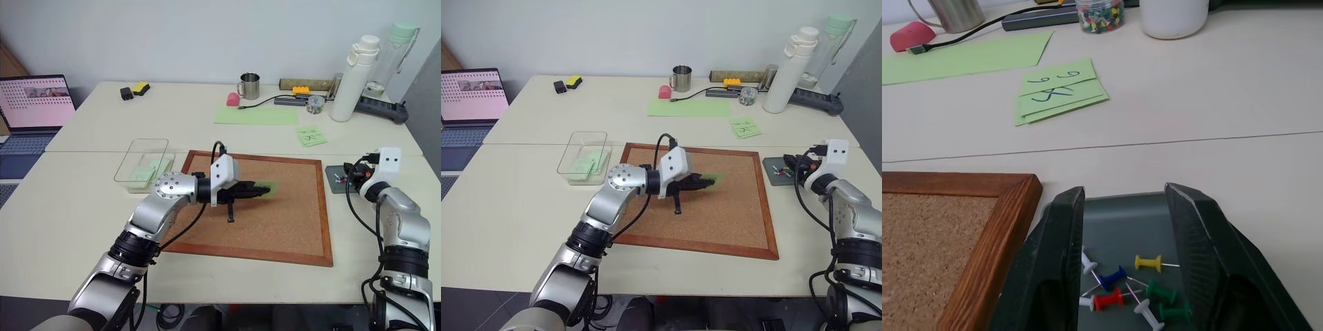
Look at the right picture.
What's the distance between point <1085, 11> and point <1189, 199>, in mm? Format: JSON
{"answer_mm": 333}
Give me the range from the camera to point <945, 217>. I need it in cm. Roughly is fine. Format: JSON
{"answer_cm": 17}
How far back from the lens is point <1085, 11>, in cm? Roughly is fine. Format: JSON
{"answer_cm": 34}
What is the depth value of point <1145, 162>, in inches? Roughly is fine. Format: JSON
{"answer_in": 7}
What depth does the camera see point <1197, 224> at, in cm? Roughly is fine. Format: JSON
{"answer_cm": 7}
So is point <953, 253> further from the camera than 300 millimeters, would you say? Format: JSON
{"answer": false}
